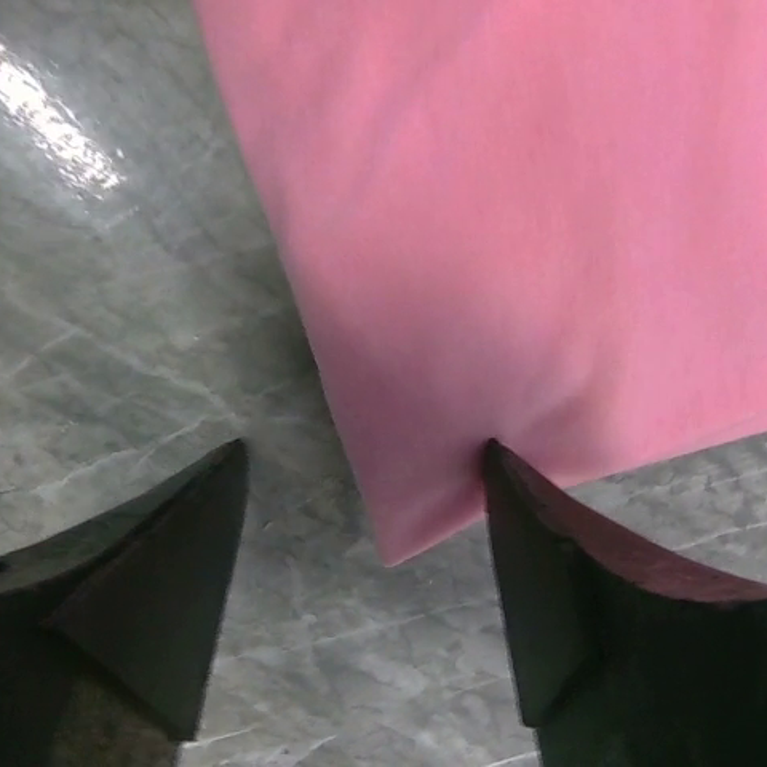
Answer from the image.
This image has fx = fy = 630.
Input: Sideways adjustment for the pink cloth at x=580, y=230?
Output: right: 4.6 centimetres
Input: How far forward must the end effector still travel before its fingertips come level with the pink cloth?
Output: roughly 2.8 centimetres
